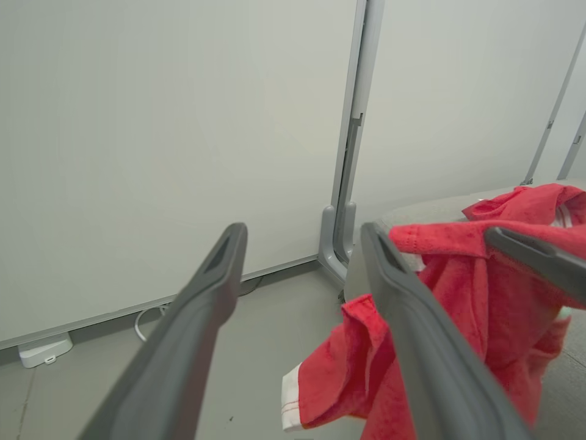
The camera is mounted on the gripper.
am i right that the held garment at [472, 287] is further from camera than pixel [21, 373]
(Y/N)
N.

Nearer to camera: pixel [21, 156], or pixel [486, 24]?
pixel [21, 156]

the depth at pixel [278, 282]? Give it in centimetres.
91.1

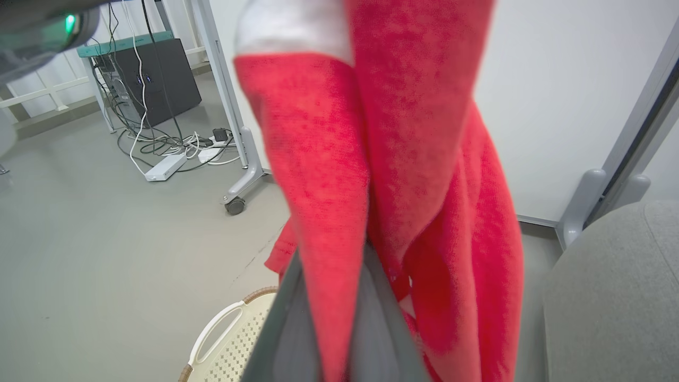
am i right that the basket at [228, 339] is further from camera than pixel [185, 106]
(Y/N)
N.

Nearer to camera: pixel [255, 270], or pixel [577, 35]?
pixel [577, 35]

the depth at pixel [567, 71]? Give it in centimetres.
45.4

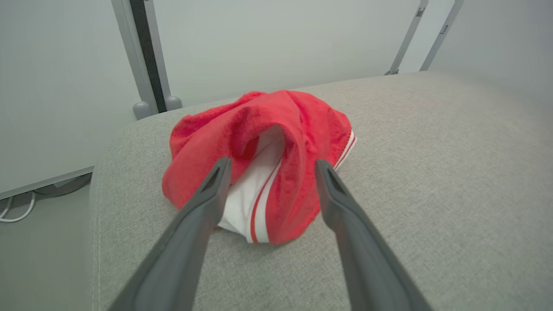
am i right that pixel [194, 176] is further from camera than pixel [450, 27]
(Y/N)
N.

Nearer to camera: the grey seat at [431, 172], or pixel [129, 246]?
pixel [129, 246]

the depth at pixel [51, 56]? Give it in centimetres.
37.7

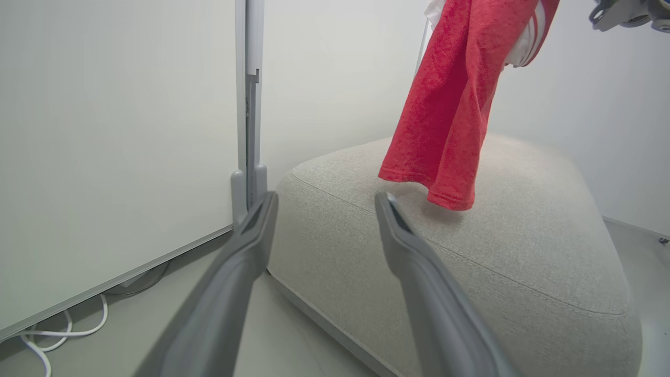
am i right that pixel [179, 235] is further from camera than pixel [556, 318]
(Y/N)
Y.

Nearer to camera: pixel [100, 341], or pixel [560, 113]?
pixel [100, 341]

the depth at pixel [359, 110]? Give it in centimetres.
104.3

